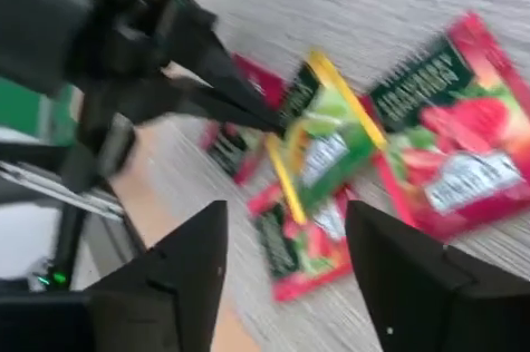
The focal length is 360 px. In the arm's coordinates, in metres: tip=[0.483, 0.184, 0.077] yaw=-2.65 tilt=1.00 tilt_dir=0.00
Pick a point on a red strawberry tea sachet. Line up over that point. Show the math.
Red strawberry tea sachet: pixel (481, 160)
Where the gripper would land: (421, 201)
Offset right in the image ≈ 0.023 m
Offset up in the image ≈ 0.017 m
Image right, in the arm's axes = (cos(yaw), sin(yaw)) = (cos(-2.65), sin(-2.65)) = (-0.882, -0.472)
Image up, in the arm's axes = (-sin(yaw), cos(yaw)) = (0.472, -0.882)
Move = offset right × image right + offset up × image up = 0.023 × (-0.882, -0.472) + 0.017 × (0.472, -0.882) = (-0.012, -0.026) m
Goal = tip + move = (0.483, 0.184) + (-0.012, -0.026) = (0.471, 0.158) m
Length of the move = √((-0.012)² + (-0.026)²) = 0.029 m
Already lined up (within 0.02 m)? 0.029 ≥ 0.02, so no
